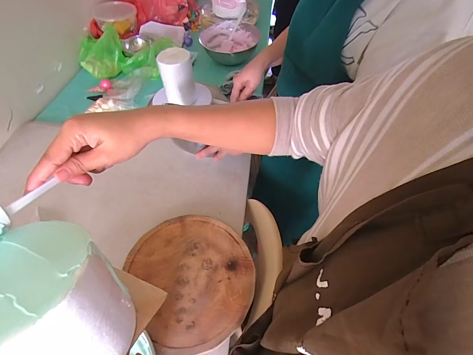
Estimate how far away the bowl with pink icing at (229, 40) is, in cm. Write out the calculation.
Edges: (199, 39), (260, 39)
True span ≈ 24.4 cm
Apparent span = 260 − 199 = 61 px
Focal length ≈ 260 px
Distance = focal length × true span / apparent span = 260 × 24.4 / 61 = 104.0 cm
